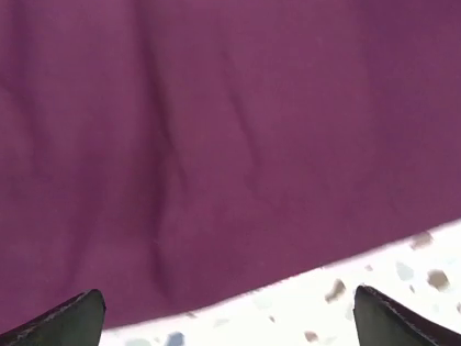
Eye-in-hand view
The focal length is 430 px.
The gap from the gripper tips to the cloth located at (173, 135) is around 12.5 centimeters.
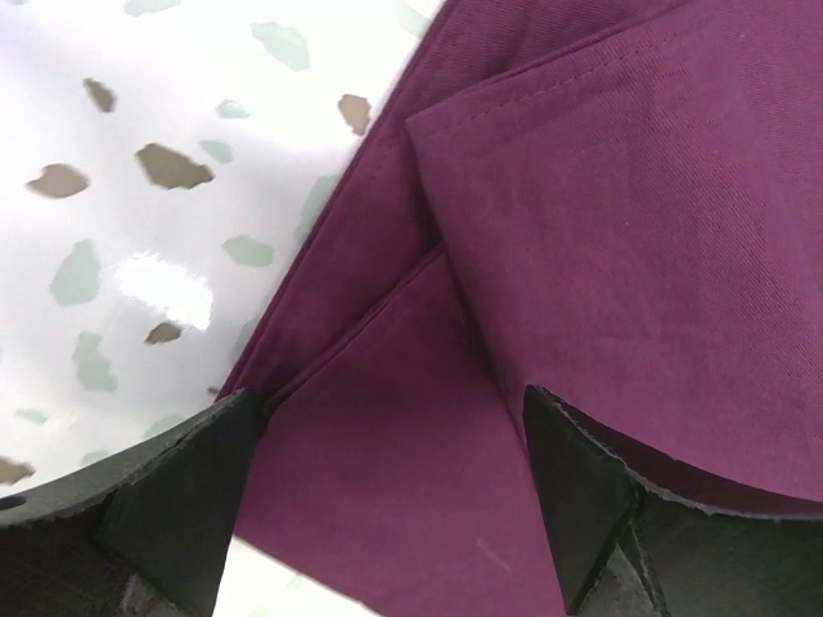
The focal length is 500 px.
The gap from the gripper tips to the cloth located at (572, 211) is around 7.8 centimeters.
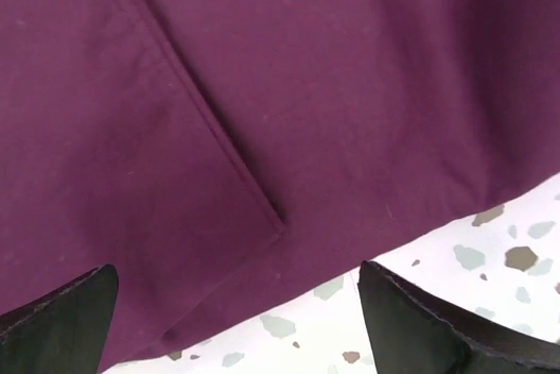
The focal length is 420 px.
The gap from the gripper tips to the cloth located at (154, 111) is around 7.9 centimeters.
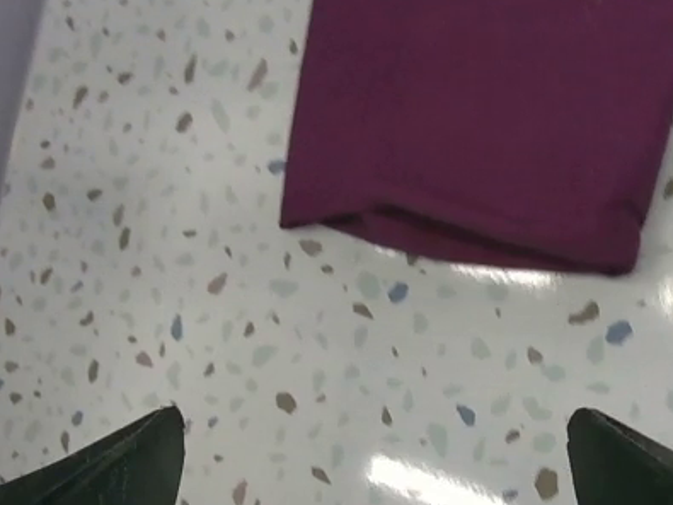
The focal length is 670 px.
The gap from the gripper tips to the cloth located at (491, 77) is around 31.8 centimeters.
